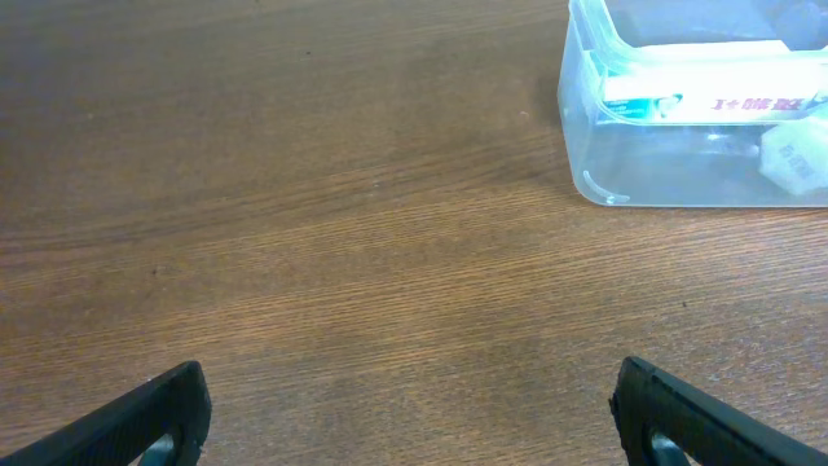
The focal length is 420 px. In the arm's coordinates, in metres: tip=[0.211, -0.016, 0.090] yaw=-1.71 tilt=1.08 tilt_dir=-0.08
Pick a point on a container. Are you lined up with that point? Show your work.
Container: pixel (589, 168)
Where the gripper would land if it went straight down: (435, 453)
Offset right in the image ~ 0.098 m
Offset up in the image ~ 0.158 m
Image right, in the arm's axes = (cos(yaw), sin(yaw)) = (cos(-1.71), sin(-1.71)) = (-0.139, -0.990)
Image up, in the arm's axes = (-sin(yaw), cos(yaw)) = (0.990, -0.139)
Move = offset right * image right + offset up * image up = 0.098 * (-0.139, -0.990) + 0.158 * (0.990, -0.139) = (0.143, -0.119) m
Goal = tip + move = (0.211, -0.016) + (0.143, -0.119) = (0.354, -0.135) m
Length of the move = sqrt(0.143**2 + (-0.119)**2) = 0.186 m
Lined up (within 0.02 m)? 0.186 >= 0.02, so no
